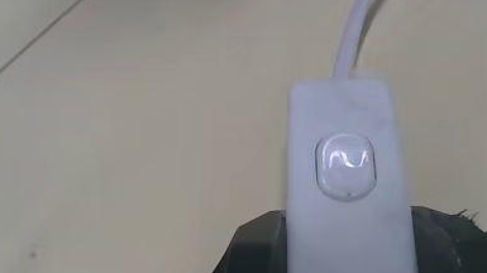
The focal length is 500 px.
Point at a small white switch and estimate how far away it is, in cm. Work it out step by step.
Location: (345, 191)
Edge pixels: (317, 170), (375, 164)
Span in pixels = √((375 - 317)² + (170 - 164)²) = 58 px
Physical span ≈ 1.0 cm
Depth = focal length × physical span / span in pixels = 500 × 1.0 / 58 = 8.6 cm
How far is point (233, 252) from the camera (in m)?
0.077
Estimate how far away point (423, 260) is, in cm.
8.3
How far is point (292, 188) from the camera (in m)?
0.091
